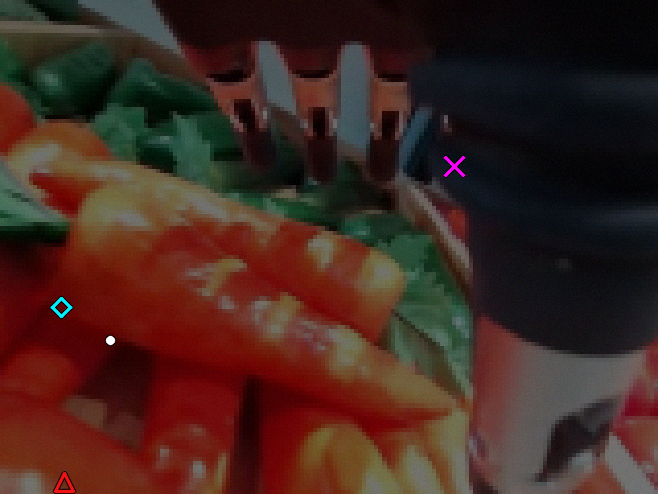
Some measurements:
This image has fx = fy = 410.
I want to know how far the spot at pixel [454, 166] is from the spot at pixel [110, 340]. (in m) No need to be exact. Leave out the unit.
0.11

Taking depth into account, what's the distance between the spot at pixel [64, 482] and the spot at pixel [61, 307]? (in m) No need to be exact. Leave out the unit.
0.05

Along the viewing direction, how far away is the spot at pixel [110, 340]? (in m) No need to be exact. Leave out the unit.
0.12

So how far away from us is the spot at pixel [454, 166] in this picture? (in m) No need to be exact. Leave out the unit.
0.06

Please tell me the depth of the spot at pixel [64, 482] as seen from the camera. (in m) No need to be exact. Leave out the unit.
0.09

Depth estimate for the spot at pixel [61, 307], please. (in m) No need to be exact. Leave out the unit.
0.12

